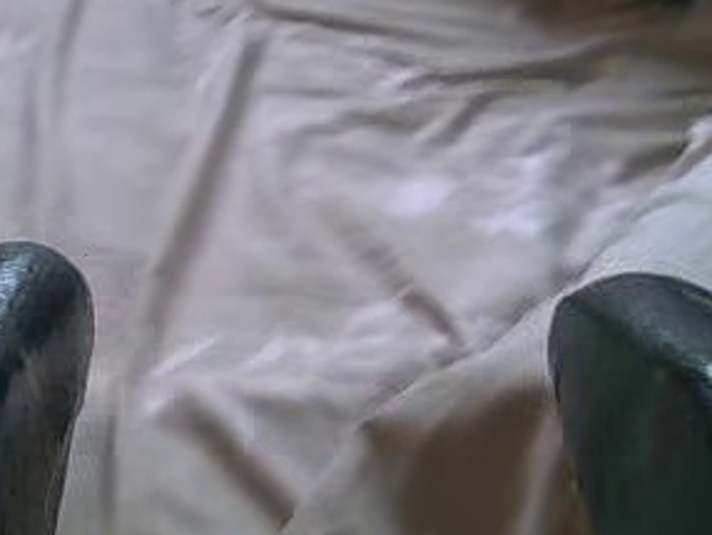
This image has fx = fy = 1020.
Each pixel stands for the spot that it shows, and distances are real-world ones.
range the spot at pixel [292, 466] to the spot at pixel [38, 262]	33.8 cm
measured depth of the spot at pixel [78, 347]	10.1 cm
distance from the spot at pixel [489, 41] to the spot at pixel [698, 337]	70.3 cm
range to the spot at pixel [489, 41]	76.1 cm
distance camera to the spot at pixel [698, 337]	8.3 cm
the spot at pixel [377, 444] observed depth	40.6 cm
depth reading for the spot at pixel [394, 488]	39.6 cm
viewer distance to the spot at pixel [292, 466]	42.1 cm
